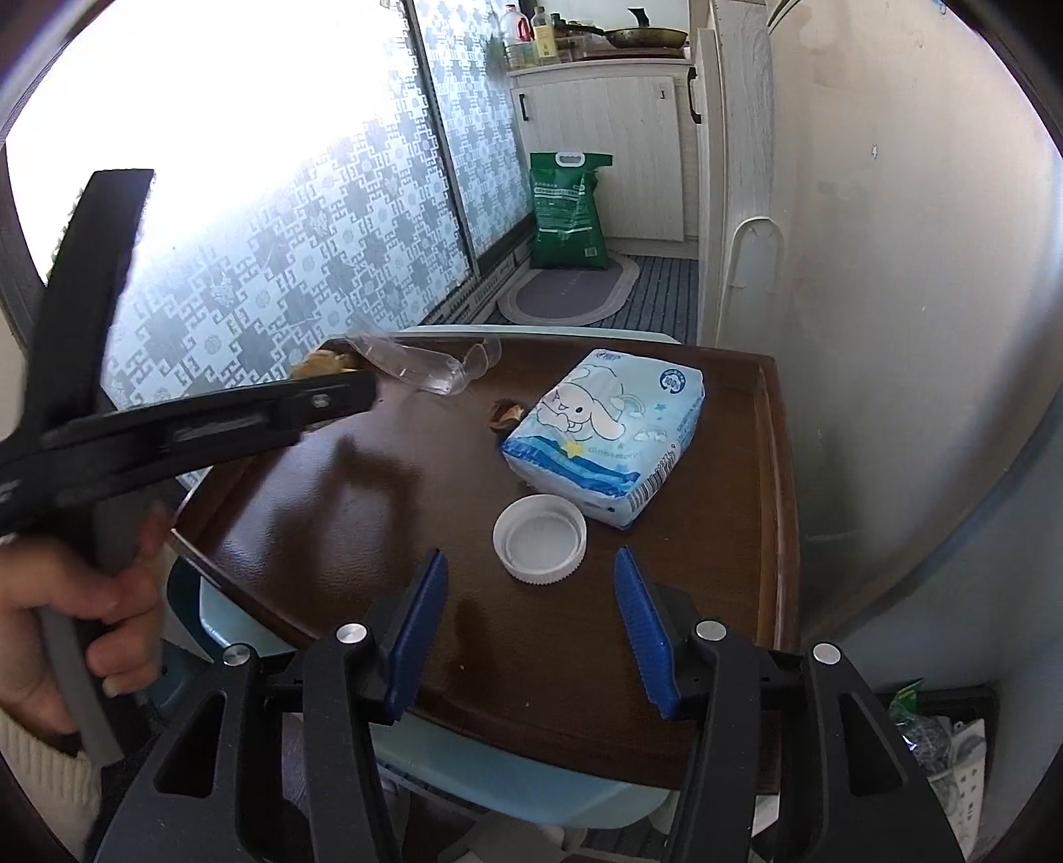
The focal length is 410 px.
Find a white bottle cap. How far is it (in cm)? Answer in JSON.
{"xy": [540, 534], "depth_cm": 13.5}
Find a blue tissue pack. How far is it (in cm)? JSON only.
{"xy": [606, 435], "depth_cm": 14.9}
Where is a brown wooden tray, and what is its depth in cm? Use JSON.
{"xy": [300, 534], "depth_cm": 15.8}
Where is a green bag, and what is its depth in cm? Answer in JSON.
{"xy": [570, 237], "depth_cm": 118.9}
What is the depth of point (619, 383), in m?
0.164
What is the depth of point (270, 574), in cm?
14.5
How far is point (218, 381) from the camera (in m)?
0.456
